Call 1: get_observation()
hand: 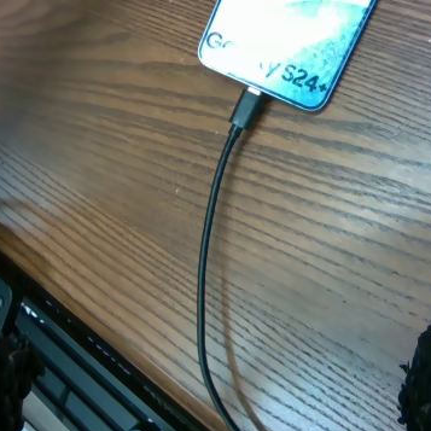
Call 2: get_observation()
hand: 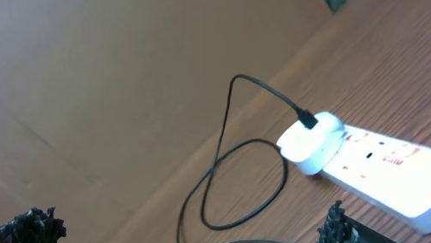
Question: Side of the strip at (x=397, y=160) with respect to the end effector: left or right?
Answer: right

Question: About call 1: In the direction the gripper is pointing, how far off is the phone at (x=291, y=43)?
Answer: 163 millimetres

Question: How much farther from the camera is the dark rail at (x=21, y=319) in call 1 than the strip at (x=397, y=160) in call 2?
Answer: 49 millimetres

